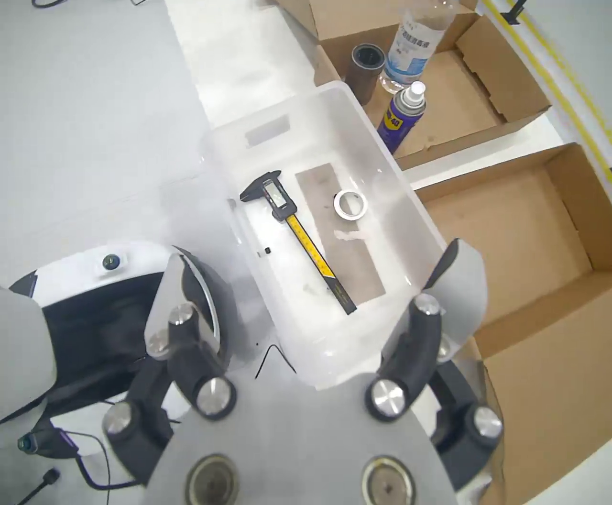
Determine whether the spot at <88, 28> is positioned farther from the camera than the spot at <434, 349>. Yep.
What's the camera depth reading for the spot at <519, 423>? Measure in meters. Leave out the unit. 0.254
What's the distance from my viewpoint to the spot at <386, 152>? Measure in meters. Leave out the unit. 0.265
Who's closer to the camera, the spot at <383, 217> or the spot at <64, 188>? spot at <383, 217>
In the actual world, the spot at <64, 188> is how far from the spot at <386, 152>? Measure in meters. Leave out the unit. 1.542
